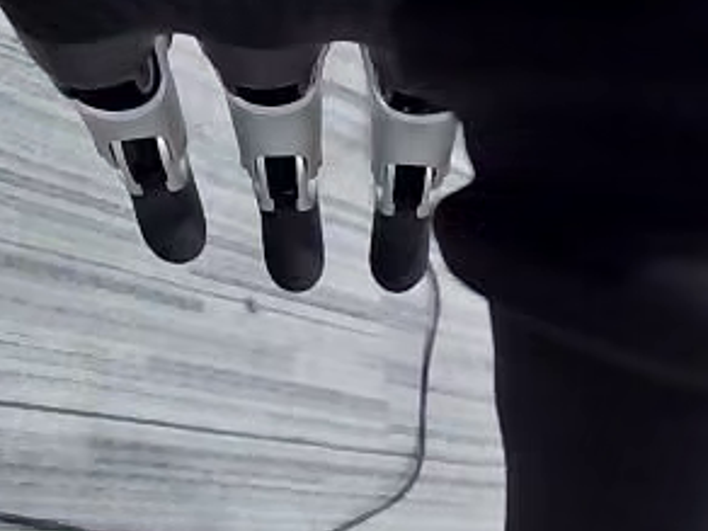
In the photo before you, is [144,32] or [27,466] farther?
[27,466]

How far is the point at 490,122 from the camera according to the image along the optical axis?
0.214 ft

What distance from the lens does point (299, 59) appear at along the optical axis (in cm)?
12.4

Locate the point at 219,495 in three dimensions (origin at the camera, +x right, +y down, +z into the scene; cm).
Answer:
(-10.8, 18.5, 58.2)

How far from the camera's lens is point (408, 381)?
715 mm

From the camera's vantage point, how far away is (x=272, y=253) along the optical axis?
199 mm

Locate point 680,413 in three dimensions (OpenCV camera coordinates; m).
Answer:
(0.027, 0.012, 0.057)

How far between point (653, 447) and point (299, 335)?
2.019 feet

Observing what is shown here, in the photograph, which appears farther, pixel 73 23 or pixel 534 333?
pixel 73 23

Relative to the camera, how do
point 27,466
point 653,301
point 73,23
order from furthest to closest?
point 27,466 → point 73,23 → point 653,301

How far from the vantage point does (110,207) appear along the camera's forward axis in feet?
2.007

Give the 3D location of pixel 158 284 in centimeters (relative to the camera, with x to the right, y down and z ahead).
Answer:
(-15.5, 1.8, 61.3)

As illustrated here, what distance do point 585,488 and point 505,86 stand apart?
0.036m

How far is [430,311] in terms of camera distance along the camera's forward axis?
75.6cm

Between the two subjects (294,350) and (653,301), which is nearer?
(653,301)

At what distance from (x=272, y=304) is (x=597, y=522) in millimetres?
608

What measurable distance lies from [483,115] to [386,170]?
8.4 centimetres

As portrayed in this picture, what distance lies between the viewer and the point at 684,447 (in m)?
0.058

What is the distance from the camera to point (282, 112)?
15.0 centimetres

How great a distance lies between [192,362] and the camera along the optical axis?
1.992ft

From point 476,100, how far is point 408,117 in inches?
2.57

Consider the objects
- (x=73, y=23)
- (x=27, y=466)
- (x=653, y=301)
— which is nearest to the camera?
(x=653, y=301)

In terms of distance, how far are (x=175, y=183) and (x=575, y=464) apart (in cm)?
12.8
